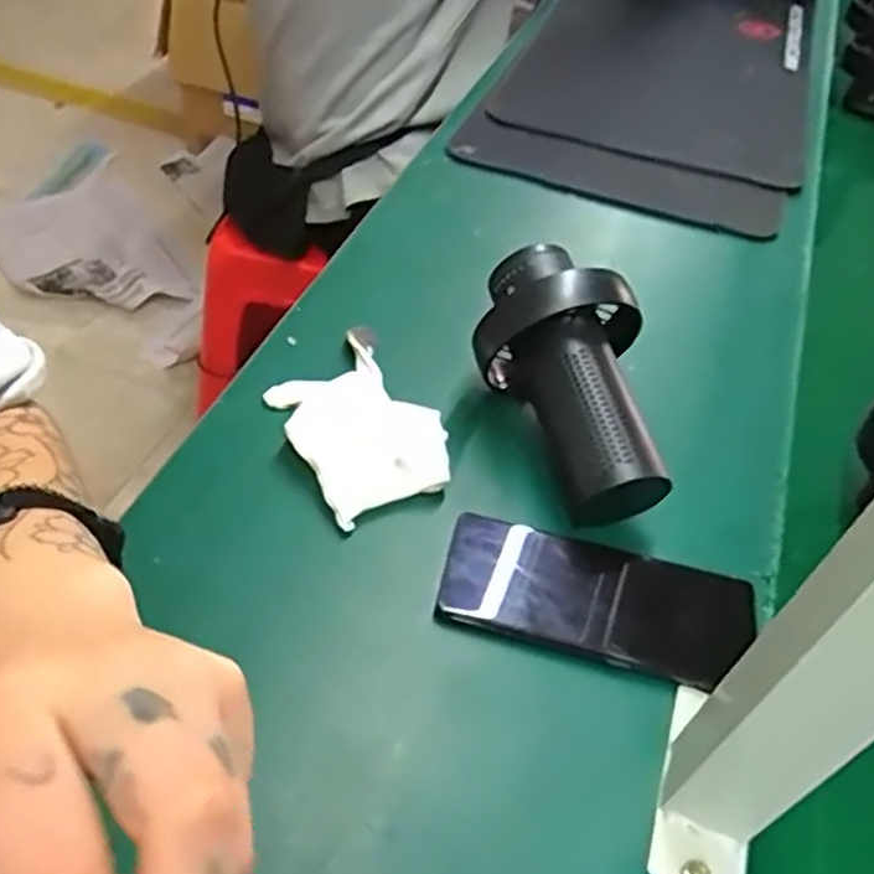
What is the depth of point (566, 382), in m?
0.47
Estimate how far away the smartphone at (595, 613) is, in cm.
45.1
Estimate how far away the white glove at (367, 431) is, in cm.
53.4
